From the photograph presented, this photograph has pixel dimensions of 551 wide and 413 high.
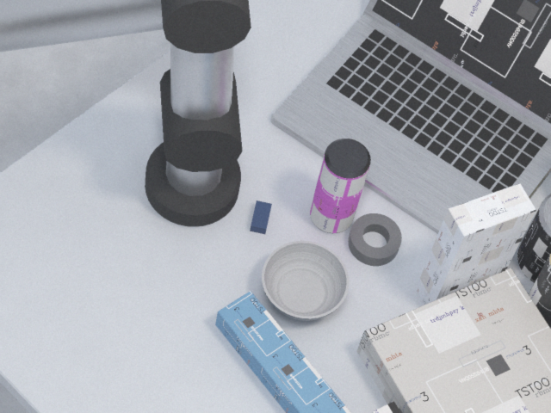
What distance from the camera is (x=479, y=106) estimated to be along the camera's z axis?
76.64 inches

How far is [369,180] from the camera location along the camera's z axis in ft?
6.14

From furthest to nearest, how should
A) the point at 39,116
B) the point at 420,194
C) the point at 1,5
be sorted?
1. the point at 39,116
2. the point at 420,194
3. the point at 1,5

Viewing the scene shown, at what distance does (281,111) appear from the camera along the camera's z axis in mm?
1910

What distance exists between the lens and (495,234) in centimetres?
167.7

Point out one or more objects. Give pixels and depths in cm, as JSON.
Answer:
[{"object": "bowl", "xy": [305, 280], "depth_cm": 180.2}, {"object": "block", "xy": [260, 217], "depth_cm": 182.8}]

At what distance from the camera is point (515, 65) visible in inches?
76.13

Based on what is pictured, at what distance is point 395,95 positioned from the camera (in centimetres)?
193.9

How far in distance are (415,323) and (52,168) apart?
472 mm

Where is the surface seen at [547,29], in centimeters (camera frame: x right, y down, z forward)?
(33.4, -21.8, 190.4)

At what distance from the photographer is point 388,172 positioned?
188.1 cm

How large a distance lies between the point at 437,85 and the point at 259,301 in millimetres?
402

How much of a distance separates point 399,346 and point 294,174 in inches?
10.95

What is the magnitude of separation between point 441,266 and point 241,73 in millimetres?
394

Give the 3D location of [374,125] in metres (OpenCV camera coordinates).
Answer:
(0.123, -0.101, 1.915)

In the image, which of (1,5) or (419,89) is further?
(419,89)

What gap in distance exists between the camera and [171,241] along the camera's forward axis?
1.81 m

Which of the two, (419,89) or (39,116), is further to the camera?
(39,116)
